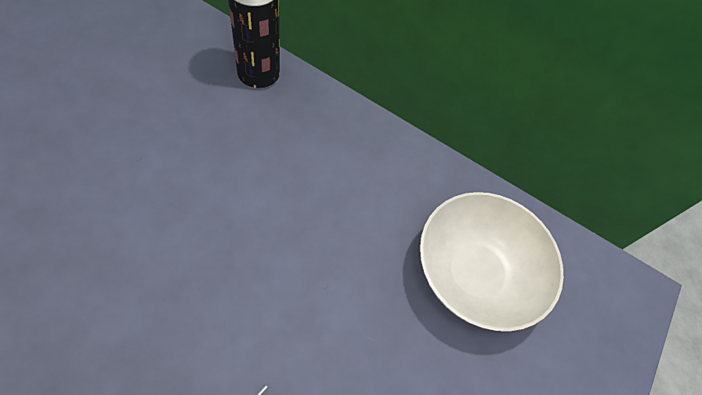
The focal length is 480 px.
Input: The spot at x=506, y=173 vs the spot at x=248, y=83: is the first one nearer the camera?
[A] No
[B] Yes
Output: [A] No
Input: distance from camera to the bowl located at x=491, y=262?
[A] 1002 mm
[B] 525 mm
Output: [B] 525 mm
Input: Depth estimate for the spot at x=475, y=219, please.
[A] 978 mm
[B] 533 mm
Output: [B] 533 mm
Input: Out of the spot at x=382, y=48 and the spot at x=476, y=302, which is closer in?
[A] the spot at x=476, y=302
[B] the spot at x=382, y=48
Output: [A] the spot at x=476, y=302
